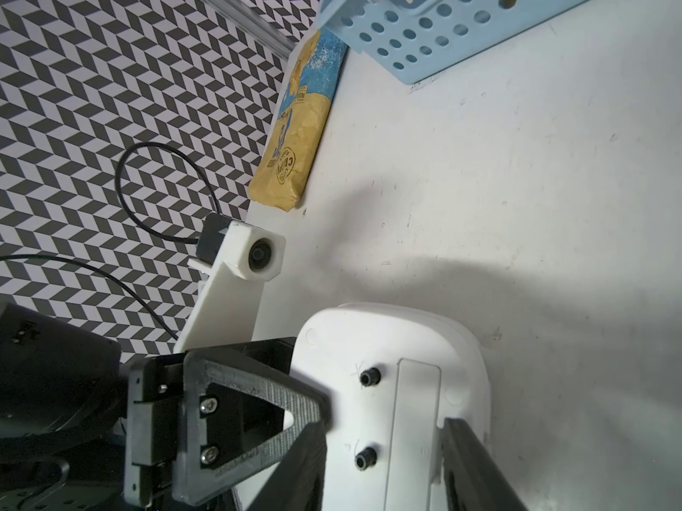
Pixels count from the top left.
Q1. Relative to the camera, is the spot at (x=143, y=482) farther off than the closed rectangular cover located at (x=417, y=420)?
A1. yes

Q2. depth of the spot at (x=28, y=392)
Report lengths in inches.
A2. Maybe 5.6 inches.

Q3. Is the spot at (x=428, y=243) set back farther from the camera than the spot at (x=316, y=337)?
A3. yes

